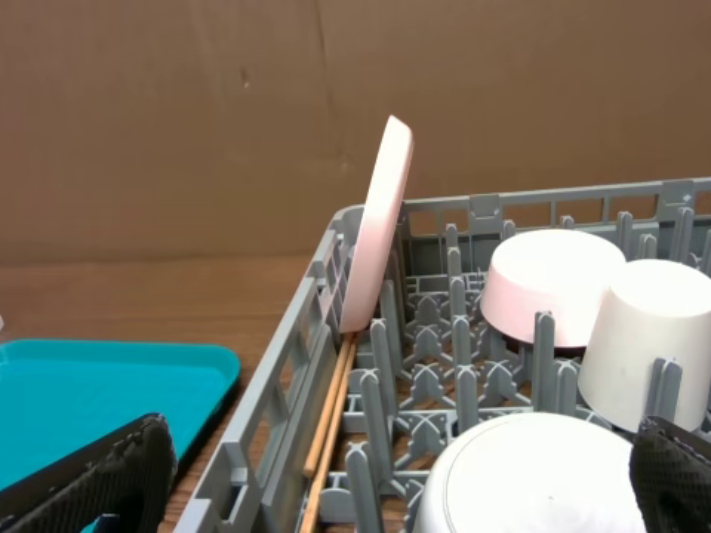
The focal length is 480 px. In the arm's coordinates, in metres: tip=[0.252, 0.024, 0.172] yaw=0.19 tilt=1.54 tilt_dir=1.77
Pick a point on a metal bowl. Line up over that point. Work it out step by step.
Metal bowl: pixel (538, 474)
Spot straight below the gripper: below the image
Offset right in the image ≈ 0.044 m
Offset up in the image ≈ 0.061 m
Image right, in the arm's axes = (cos(yaw), sin(yaw)) = (cos(0.19), sin(0.19)) = (0.982, 0.189)
Image up, in the arm's axes = (-sin(yaw), cos(yaw)) = (-0.189, 0.982)
Move = offset right × image right + offset up × image up = 0.044 × (0.982, 0.189) + 0.061 × (-0.189, 0.982) = (0.032, 0.068) m
Goal = tip + move = (0.252, 0.024) + (0.032, 0.068) = (0.284, 0.092) m
Length of the move = √(0.032² + 0.068²) = 0.075 m
Lined up before the move (within 0.02 m)? 0.075 ≥ 0.02, so no
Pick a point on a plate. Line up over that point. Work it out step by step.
Plate: pixel (381, 222)
Spot straight below the gripper: below the image
Offset right in the image ≈ -0.019 m
Offset up in the image ≈ 0.230 m
Image right, in the arm's axes = (cos(yaw), sin(yaw)) = (cos(0.19), sin(0.19)) = (0.982, 0.189)
Image up, in the arm's axes = (-sin(yaw), cos(yaw)) = (-0.189, 0.982)
Move = offset right × image right + offset up × image up = -0.019 × (0.982, 0.189) + 0.230 × (-0.189, 0.982) = (-0.062, 0.222) m
Goal = tip + move = (0.252, 0.024) + (-0.062, 0.222) = (0.190, 0.246) m
Length of the move = √((-0.062)² + 0.222²) = 0.230 m
Lined up before the move (within 0.02 m)? 0.230 ≥ 0.02, so no
